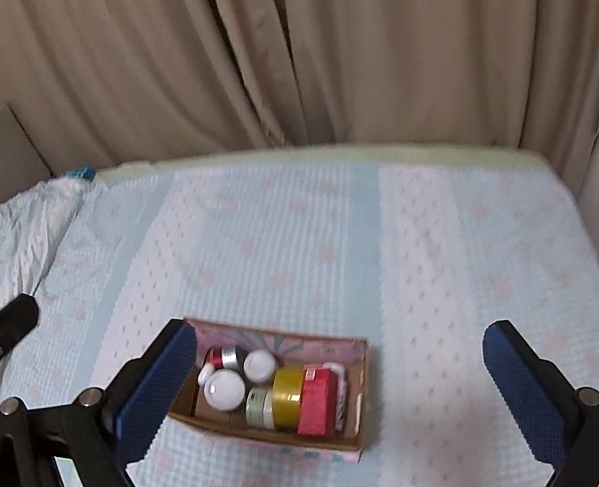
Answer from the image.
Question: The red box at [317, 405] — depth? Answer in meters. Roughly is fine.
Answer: 0.42

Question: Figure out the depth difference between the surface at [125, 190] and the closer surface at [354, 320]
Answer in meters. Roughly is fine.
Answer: 0.39

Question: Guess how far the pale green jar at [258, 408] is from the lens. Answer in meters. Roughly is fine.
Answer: 0.45

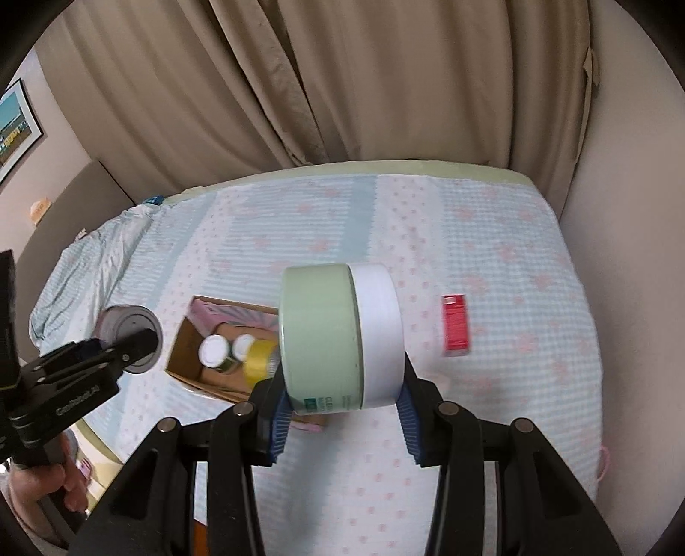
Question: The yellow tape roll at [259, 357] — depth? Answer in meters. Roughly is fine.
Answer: 0.39

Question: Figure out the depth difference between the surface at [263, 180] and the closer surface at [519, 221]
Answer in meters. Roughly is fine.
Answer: 0.31

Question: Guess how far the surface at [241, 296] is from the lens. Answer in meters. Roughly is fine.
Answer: 0.57

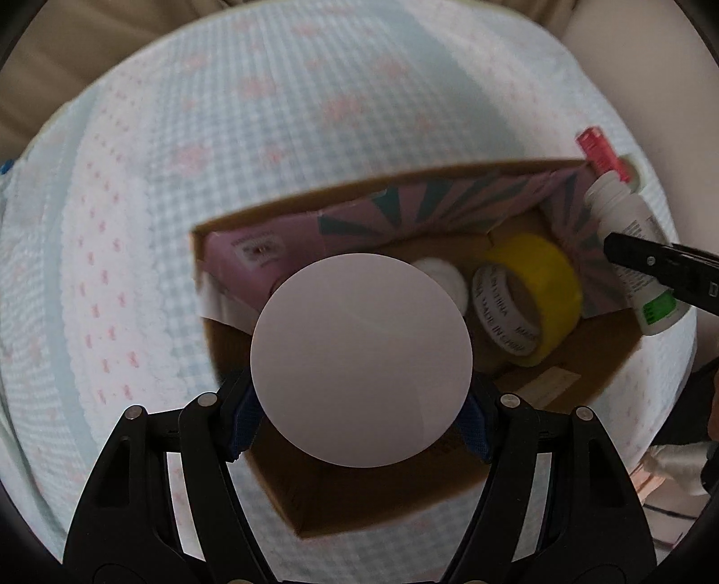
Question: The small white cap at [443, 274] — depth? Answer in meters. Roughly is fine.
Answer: 0.18

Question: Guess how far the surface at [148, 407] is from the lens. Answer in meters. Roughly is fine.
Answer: 0.17

